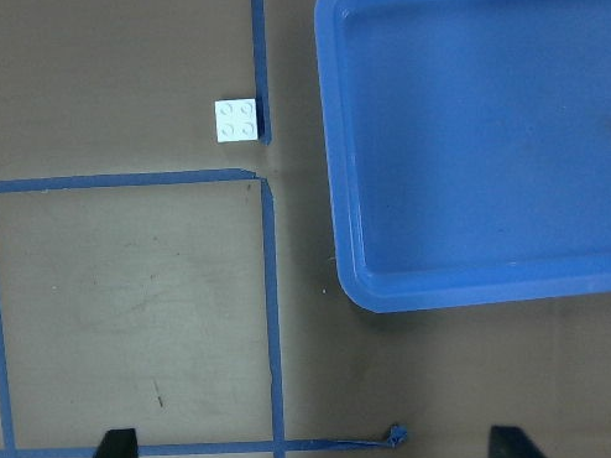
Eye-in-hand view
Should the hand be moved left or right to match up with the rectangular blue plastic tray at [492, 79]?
right
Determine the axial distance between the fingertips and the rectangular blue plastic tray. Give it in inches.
12.5
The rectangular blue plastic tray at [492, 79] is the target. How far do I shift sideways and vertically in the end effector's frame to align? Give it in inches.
right by 6.4 / up by 5.6
